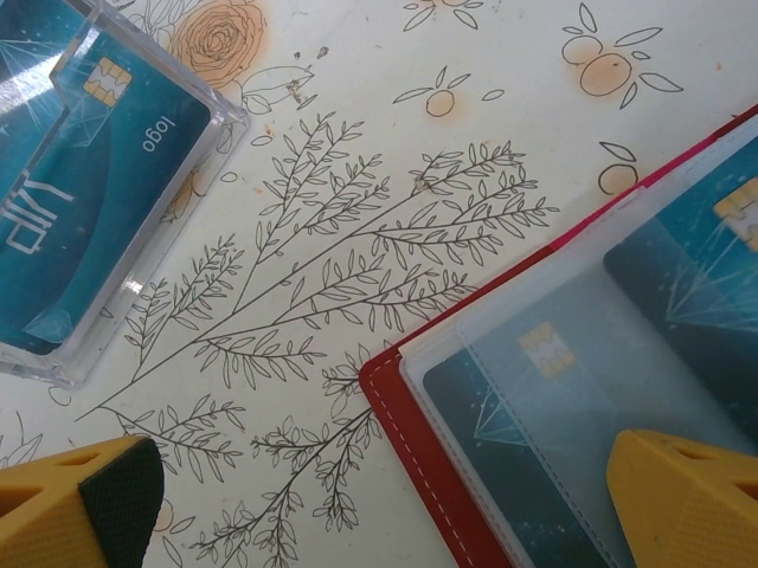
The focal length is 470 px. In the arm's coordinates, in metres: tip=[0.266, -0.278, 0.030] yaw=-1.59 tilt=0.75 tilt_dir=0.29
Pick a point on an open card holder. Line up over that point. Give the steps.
Open card holder: at (417, 456)
Spot straight below the gripper: (409, 448)
Offset right in the picture ≈ 0.002 m
Offset up in the picture ≈ -0.002 m
Picture right, in the arm's axes = (cos(yaw), sin(yaw)) = (cos(-1.59), sin(-1.59)) = (-0.019, -1.000)
Picture up, in the arm's axes = (-sin(yaw), cos(yaw)) = (1.000, -0.019)
Move = offset right × picture right + offset up × picture up = 0.002 × (-0.019, -1.000) + (-0.002) × (1.000, -0.019) = (-0.002, -0.002) m
New position = tip + move = (0.266, -0.278) + (-0.002, -0.002) = (0.264, -0.280) m
Length of the move = √((-0.002)² + (-0.002)²) = 0.003 m
Lined up already (within 0.02 m)? 0.003 < 0.02, so yes
